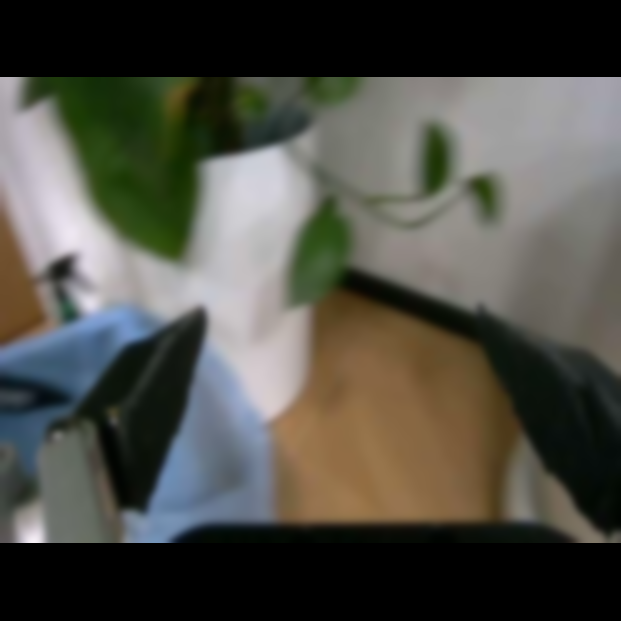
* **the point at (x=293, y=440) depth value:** 619mm.
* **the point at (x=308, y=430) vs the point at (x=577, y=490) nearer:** The point at (x=577, y=490).
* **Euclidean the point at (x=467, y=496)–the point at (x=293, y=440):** 318mm.
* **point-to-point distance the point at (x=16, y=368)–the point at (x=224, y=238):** 257mm.
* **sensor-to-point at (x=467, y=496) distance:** 540mm.
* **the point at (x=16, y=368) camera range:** 285mm.
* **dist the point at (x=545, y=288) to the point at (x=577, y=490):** 738mm.
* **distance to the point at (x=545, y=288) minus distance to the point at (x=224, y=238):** 204mm.
